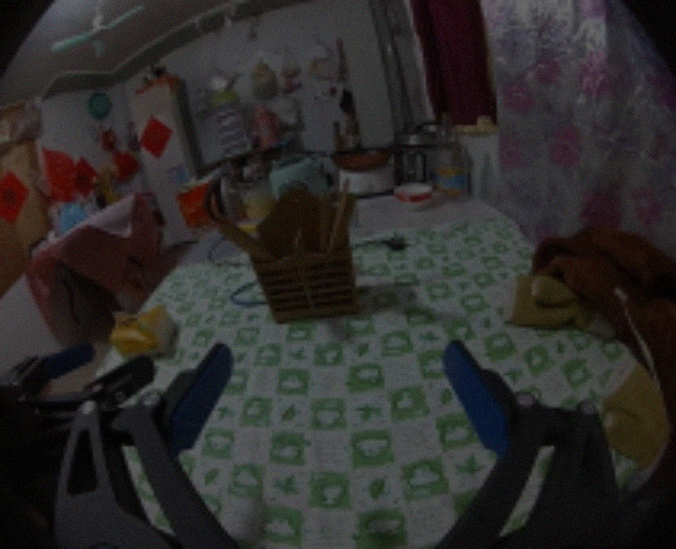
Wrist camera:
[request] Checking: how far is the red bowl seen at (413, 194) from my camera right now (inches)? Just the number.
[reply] 29
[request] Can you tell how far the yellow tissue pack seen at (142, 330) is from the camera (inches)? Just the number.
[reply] 14
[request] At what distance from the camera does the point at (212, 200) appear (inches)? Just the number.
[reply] 40
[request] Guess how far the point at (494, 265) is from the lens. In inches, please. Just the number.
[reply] 17
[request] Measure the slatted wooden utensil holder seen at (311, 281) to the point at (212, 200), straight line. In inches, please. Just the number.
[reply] 35
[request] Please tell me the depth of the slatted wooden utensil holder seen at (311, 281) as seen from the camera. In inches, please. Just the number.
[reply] 15
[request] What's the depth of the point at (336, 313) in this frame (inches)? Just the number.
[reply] 17
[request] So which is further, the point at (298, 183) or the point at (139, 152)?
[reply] point at (139, 152)
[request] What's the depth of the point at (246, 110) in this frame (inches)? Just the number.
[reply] 81
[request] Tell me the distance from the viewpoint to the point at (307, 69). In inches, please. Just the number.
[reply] 73
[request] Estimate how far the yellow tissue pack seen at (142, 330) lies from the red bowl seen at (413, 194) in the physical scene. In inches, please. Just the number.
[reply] 30
